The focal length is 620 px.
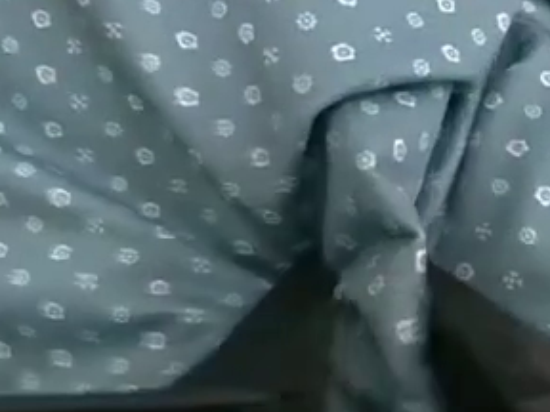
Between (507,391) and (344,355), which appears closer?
(507,391)

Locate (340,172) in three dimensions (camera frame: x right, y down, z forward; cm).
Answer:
(1.1, -0.6, 10.1)

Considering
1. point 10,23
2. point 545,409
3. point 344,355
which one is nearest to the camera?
point 545,409

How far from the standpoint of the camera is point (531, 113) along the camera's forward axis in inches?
4.41

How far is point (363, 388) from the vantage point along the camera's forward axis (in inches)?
3.58

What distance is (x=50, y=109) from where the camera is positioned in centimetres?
12.0

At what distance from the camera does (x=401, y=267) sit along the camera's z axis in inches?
3.62

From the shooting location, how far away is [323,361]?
7.0 centimetres

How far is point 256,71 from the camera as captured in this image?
10.9cm

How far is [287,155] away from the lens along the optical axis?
0.351ft

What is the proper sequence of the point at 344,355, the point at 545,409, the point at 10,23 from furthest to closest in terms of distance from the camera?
1. the point at 10,23
2. the point at 344,355
3. the point at 545,409

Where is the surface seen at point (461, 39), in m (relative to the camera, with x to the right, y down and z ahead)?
(0.035, -0.031, 0.111)

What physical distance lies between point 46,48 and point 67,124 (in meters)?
0.015

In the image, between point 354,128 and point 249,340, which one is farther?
point 354,128

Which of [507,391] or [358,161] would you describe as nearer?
[507,391]

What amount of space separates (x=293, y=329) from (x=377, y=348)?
0.066 ft

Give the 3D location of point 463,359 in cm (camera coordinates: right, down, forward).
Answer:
(2.2, 1.8, 7.1)

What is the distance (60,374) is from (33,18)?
0.218ft

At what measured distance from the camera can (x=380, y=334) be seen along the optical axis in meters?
0.089

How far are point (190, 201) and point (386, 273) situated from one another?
42 mm

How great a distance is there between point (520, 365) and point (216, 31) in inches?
2.98

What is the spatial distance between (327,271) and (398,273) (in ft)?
0.038

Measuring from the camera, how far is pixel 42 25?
4.56 inches
